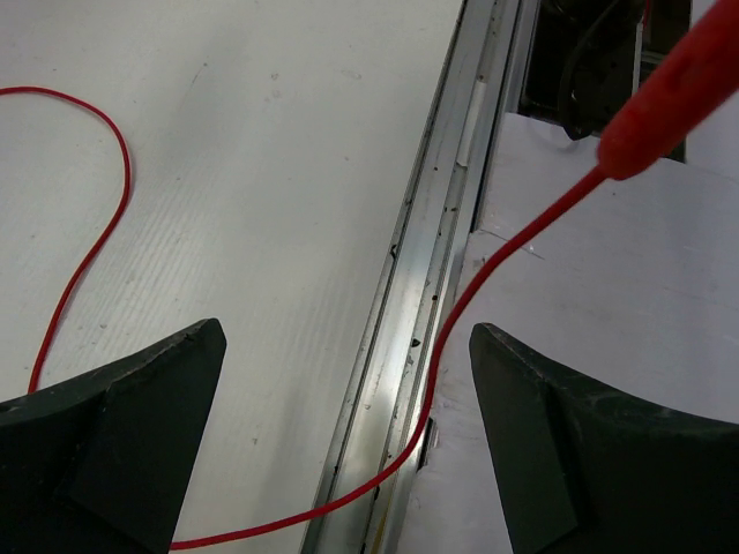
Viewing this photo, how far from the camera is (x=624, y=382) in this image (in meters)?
0.240

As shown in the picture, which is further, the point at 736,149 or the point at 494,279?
the point at 736,149

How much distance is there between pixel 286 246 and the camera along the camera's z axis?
0.261 metres

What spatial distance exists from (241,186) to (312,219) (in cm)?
4.8

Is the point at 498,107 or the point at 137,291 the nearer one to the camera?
the point at 137,291

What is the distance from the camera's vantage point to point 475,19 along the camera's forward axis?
13.57 inches

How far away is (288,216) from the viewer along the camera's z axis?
0.877 ft

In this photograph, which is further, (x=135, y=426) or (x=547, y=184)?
(x=547, y=184)

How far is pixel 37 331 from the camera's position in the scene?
0.238 meters

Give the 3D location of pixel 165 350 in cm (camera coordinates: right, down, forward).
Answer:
(-4.9, 1.7, 11.4)

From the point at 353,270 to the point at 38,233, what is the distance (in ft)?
0.598

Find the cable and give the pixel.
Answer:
(437,356)

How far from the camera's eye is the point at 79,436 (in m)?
0.076

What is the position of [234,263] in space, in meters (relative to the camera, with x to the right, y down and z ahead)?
(-0.071, -0.010, 0.256)

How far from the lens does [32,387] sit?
227mm

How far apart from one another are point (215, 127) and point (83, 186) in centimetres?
8.6

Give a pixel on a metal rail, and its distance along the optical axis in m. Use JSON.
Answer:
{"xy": [427, 254], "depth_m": 0.263}

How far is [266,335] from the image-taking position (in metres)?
0.242

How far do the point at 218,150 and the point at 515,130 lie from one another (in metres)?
0.190
